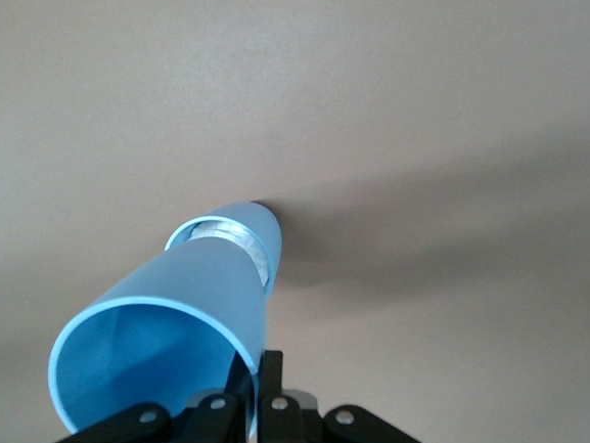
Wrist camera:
How far away from the viewer does pixel (x=497, y=409) sit? 0.389 m
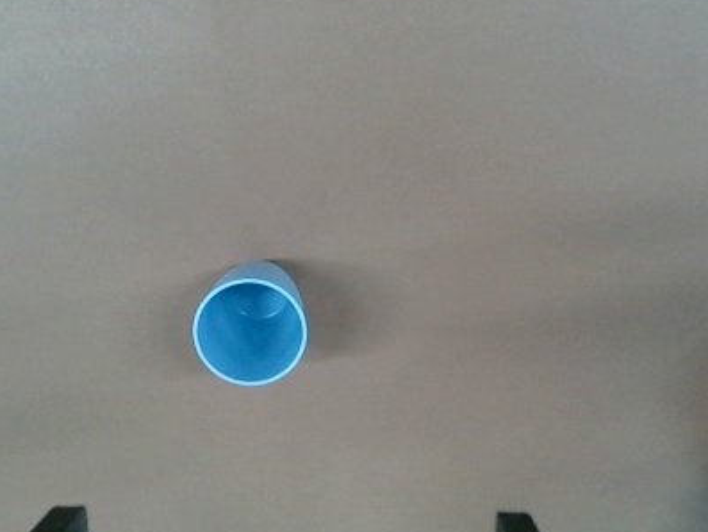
How far away from the viewer does pixel (x=223, y=199) sit? 0.563 m
